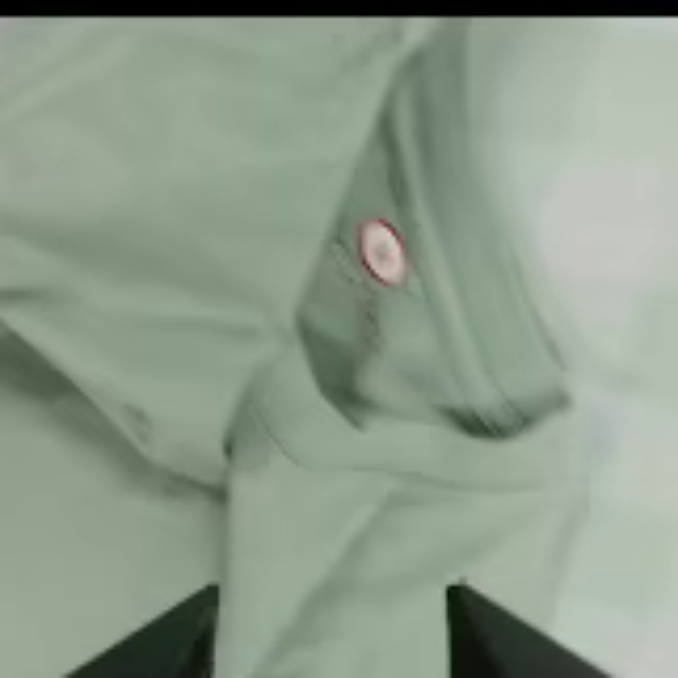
> Guess how far the point at (292, 545) is from the lens. Reply in plain English.
The depth is 359 millimetres.
> Range to the point at (351, 477)? Reply in plain English.
Estimated at 349 millimetres.
> How far is the point at (553, 132) from me, looking through this camera? Reply in plain English.
It's about 325 millimetres away.
